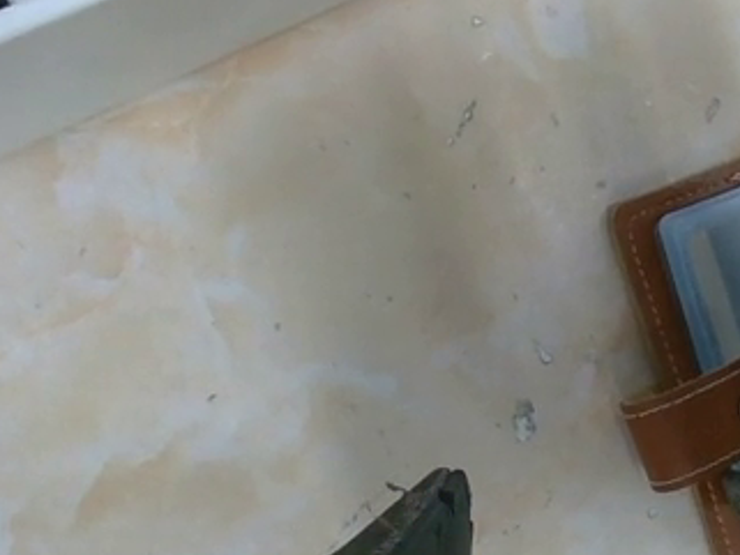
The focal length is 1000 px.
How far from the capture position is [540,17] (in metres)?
0.218

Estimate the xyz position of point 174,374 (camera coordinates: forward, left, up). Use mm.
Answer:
(199, 35, -19)

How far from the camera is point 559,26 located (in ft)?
0.718

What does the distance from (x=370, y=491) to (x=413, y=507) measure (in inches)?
3.12

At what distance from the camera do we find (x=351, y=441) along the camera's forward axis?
0.676 ft

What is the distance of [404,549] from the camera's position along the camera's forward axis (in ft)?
0.359

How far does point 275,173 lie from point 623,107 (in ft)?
0.256

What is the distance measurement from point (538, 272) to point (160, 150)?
3.07 inches

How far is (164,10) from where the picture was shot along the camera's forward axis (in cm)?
14.3

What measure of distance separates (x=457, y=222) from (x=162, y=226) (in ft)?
0.187

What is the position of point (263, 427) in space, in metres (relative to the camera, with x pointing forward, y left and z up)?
(0.203, 0.020, -0.029)

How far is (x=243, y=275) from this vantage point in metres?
0.203

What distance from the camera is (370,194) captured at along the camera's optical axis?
20.9cm

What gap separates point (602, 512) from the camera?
21.8 cm

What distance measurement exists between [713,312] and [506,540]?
0.228ft

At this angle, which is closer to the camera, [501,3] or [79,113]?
[79,113]

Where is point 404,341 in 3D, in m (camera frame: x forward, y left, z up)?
(0.209, -0.008, -0.013)

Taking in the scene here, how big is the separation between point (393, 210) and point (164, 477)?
68 mm

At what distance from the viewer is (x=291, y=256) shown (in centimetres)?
20.5
